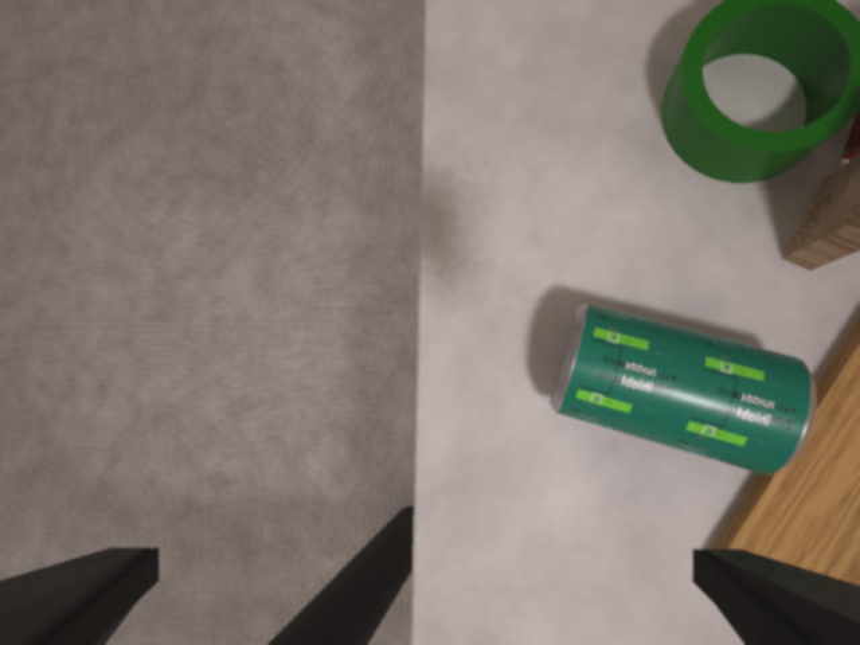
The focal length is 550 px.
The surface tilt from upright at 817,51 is 0 degrees.
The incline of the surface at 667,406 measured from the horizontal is 23 degrees.
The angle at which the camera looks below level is 78 degrees.
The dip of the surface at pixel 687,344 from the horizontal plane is 41 degrees.
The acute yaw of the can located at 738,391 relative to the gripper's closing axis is 16 degrees.
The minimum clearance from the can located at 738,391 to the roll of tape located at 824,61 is 4.1 in.
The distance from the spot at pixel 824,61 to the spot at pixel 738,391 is 8.2 in.
